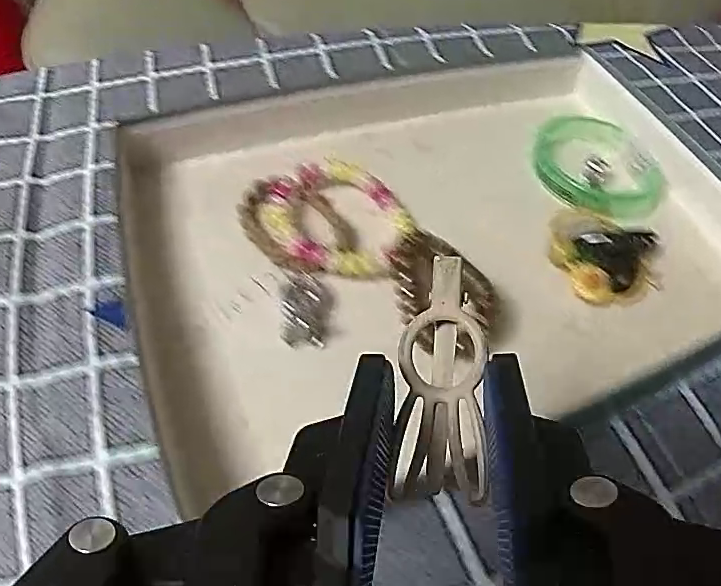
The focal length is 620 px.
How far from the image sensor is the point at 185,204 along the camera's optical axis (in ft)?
0.977

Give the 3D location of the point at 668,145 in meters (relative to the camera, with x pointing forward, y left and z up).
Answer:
(0.316, -0.177, 0.082)

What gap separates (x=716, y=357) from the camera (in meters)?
0.246

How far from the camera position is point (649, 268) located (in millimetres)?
282

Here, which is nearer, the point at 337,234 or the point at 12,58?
the point at 337,234

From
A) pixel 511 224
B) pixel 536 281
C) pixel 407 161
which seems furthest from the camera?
pixel 407 161

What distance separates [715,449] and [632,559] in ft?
0.640

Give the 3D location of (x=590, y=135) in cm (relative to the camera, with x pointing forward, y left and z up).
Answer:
(34.2, -13.7, 9.3)

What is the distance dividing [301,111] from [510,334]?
0.164m

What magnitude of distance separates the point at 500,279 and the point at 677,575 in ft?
0.713

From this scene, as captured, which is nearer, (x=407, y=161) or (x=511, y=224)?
(x=511, y=224)

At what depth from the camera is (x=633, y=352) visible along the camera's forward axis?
251mm

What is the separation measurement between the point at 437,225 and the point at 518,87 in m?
0.131

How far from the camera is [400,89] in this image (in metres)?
0.334

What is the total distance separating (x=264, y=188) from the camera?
0.296m

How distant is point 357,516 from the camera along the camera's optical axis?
0.084 m

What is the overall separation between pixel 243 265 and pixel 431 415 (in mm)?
165

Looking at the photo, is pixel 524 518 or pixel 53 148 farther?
pixel 53 148

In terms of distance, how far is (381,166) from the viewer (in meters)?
0.321

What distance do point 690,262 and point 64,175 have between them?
342 mm

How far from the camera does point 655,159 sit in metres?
0.329

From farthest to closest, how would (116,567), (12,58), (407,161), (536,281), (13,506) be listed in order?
(12,58) > (407,161) > (536,281) > (13,506) > (116,567)

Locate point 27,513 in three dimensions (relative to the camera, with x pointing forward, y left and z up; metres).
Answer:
(0.200, 0.127, -0.086)
